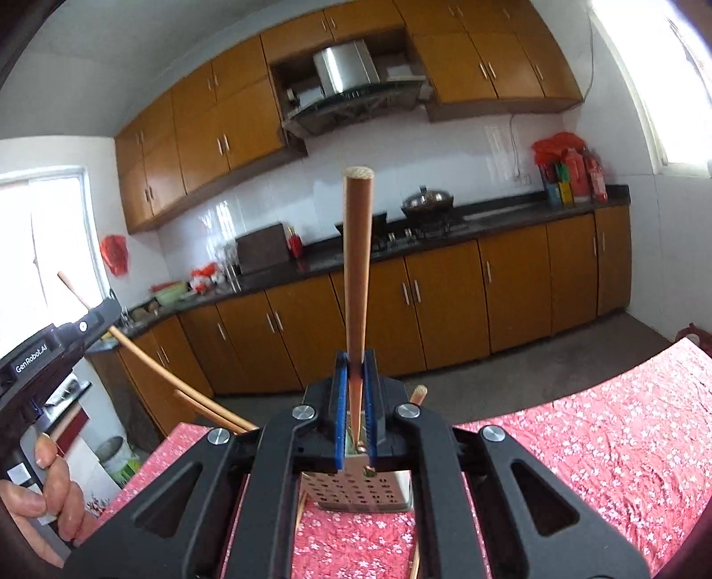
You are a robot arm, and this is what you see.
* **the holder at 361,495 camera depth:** 25cm
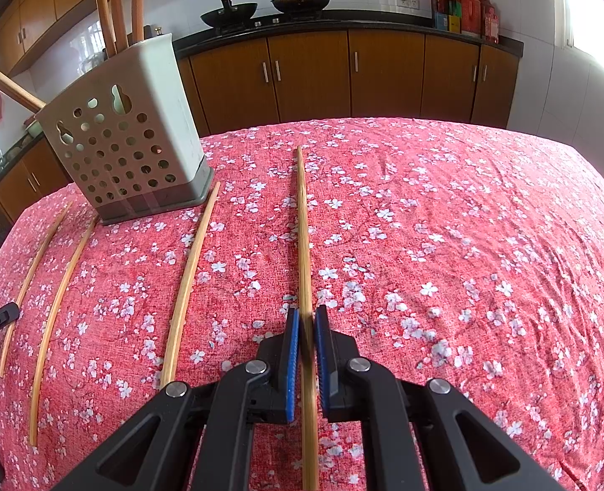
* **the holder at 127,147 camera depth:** 16cm
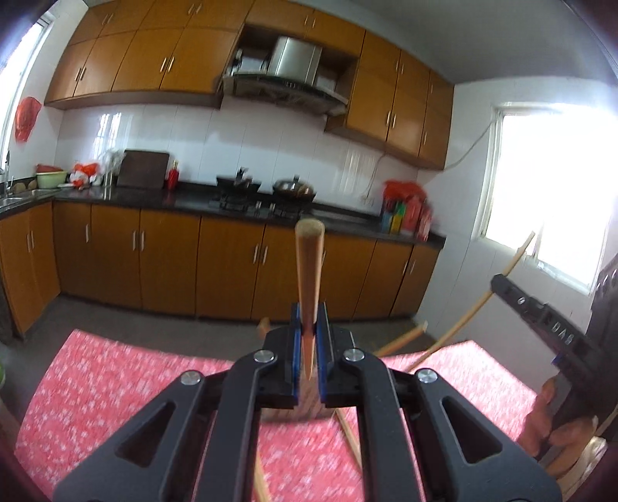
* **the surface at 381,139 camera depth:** 162cm
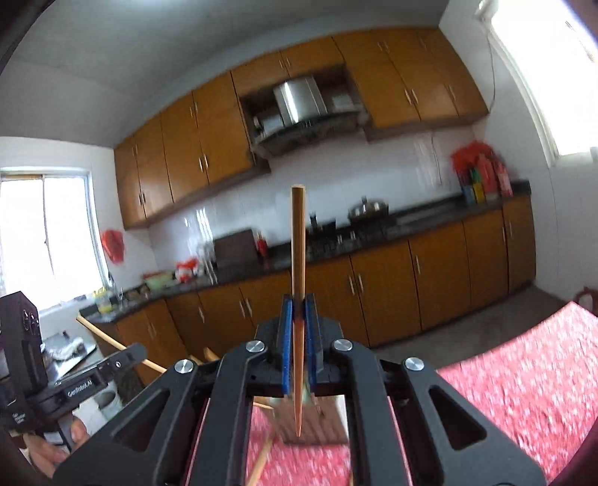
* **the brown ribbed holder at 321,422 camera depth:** 26cm
